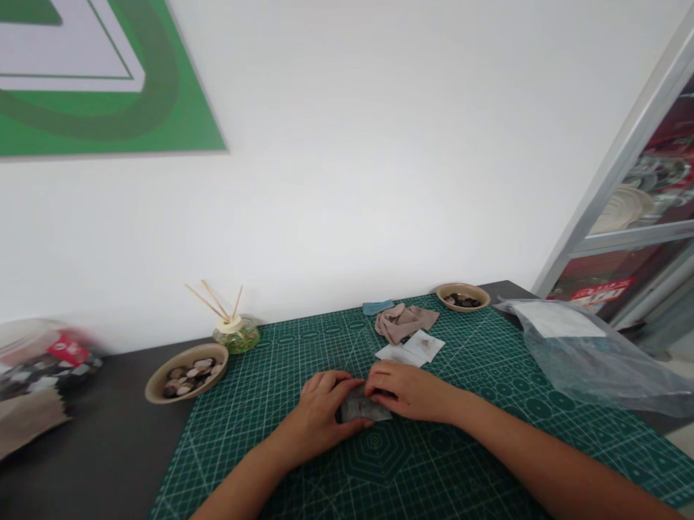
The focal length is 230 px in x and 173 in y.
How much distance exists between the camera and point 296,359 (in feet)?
1.39

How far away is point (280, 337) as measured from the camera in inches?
18.87

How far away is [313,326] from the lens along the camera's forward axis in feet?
1.64

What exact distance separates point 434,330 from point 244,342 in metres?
0.37

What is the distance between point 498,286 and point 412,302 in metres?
0.25

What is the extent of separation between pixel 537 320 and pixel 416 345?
240 mm

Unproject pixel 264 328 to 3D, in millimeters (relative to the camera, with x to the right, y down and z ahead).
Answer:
(-177, 201, 510)

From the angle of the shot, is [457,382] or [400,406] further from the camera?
[457,382]

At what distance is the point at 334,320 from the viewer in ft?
1.67

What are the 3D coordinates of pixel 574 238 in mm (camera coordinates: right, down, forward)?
(584, -71, 522)

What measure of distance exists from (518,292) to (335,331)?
1.539 ft

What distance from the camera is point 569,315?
1.324 feet

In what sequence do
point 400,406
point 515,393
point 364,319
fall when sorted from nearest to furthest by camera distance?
point 400,406
point 515,393
point 364,319

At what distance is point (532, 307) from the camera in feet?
1.43

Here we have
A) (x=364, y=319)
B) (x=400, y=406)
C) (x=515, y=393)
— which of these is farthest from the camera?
(x=364, y=319)

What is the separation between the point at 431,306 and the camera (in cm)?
51.6

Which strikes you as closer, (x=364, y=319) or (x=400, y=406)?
(x=400, y=406)

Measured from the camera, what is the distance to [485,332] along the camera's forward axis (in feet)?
1.41

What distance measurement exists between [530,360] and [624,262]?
124.0 centimetres

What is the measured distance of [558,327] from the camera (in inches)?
14.62

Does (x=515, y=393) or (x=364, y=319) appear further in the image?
(x=364, y=319)

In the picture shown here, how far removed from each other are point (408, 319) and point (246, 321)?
325 mm

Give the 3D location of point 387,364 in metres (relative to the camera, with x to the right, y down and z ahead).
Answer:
(0.060, 0.204, 0.323)
